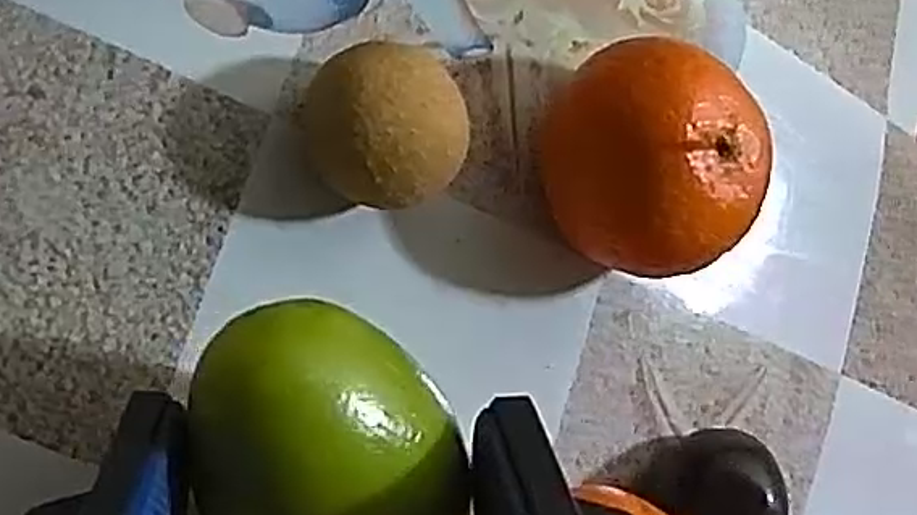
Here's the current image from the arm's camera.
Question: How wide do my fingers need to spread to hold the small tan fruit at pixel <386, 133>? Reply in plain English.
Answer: Best guess: 1.0 inches.

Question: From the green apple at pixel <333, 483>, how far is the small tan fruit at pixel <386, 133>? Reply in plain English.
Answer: Estimated: 2.1 inches.

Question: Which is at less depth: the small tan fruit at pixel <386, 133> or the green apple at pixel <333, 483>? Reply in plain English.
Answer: The closer one is the green apple.

